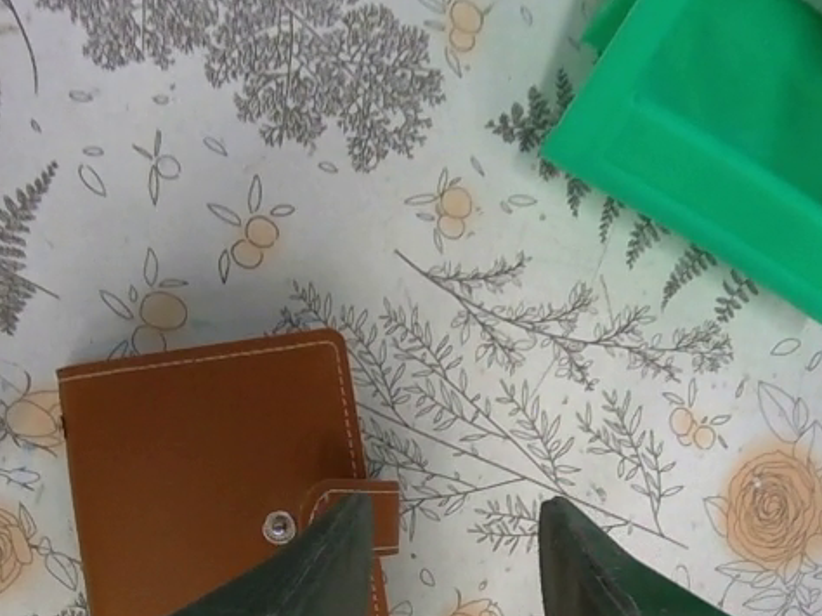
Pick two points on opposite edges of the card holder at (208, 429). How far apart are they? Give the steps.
True span ≈ 8.5 cm
Edge pixels: (81, 549), (398, 504)
Span in the image = sqrt((398 - 81)^2 + (549 - 504)^2) = 320 px
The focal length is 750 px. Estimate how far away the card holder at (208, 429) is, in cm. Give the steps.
Distance from the camera = focal length * true span / span in the image = 750 * 8.5 / 320 = 19.9 cm
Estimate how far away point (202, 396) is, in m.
0.20
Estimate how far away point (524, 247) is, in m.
0.24
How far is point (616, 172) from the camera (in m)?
0.21
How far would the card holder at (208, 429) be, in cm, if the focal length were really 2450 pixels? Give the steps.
Distance from the camera = focal length * true span / span in the image = 2450 * 8.5 / 320 = 65.1 cm
